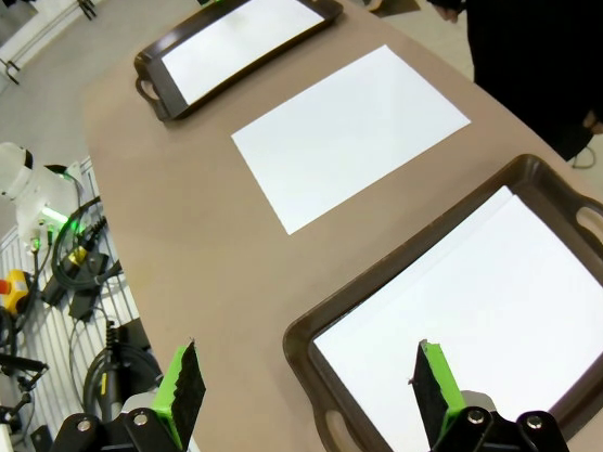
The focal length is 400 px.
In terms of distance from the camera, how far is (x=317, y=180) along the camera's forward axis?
0.519m

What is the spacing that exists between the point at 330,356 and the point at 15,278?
30.20 inches

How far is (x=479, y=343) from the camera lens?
367 mm

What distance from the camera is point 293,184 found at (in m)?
0.529

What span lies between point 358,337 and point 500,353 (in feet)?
0.504

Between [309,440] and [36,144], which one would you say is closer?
[309,440]

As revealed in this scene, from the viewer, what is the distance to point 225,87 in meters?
0.646

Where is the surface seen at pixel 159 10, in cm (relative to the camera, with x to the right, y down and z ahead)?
(-100.1, -154.8, 240.9)

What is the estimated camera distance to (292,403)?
0.412m

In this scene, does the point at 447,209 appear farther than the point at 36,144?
No

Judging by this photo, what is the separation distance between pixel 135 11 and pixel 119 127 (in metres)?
2.545

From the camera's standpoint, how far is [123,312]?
2.292 feet

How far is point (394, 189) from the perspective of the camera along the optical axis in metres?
0.477

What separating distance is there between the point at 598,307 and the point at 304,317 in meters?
0.331

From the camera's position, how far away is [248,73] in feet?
2.123

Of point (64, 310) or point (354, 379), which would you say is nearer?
point (354, 379)

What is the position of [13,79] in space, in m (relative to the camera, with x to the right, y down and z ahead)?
(-2.859, -1.487, 3.001)

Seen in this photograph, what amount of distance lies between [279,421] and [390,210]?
27.9 centimetres

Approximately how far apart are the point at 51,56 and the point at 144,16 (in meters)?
1.196

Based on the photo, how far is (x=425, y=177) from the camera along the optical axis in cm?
47.0

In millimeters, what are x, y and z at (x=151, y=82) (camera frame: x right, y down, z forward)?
(-310, -299, 744)

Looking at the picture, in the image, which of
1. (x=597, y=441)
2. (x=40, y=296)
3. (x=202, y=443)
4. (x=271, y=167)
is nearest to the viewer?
(x=597, y=441)

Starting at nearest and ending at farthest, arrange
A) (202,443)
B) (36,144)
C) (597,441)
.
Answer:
(597,441) → (202,443) → (36,144)
